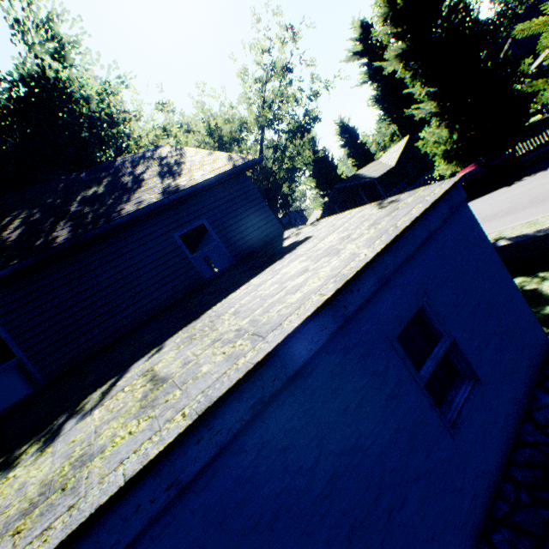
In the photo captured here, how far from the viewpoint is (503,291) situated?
15.2 ft

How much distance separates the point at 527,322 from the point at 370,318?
11.8 feet

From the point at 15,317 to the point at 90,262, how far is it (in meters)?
1.75

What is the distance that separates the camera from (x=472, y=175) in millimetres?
16359

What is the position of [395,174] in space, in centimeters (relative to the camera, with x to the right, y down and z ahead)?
(1570, -1302, 3575)

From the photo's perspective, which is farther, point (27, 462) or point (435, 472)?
point (435, 472)

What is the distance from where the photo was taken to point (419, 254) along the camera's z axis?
3900 mm

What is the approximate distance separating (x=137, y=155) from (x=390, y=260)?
12.6 metres

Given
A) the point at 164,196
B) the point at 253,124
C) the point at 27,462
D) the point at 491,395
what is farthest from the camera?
the point at 253,124

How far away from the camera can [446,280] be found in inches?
159

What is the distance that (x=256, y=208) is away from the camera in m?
8.74

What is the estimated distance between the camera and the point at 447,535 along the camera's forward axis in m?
3.07

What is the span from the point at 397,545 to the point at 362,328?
2.17 meters

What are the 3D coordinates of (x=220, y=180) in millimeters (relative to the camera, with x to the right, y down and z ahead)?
(-1587, -2737, 8000)

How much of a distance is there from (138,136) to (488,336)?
1645 centimetres

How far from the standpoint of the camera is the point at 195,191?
7590 mm

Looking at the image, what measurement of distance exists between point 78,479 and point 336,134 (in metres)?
57.9

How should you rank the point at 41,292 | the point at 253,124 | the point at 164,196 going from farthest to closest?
the point at 253,124, the point at 164,196, the point at 41,292

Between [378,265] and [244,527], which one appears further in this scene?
[378,265]

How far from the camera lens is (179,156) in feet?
35.2

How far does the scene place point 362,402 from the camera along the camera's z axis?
296 centimetres

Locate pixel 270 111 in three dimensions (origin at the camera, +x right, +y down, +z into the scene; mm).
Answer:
(-249, -10520, 17672)

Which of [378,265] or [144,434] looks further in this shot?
[378,265]
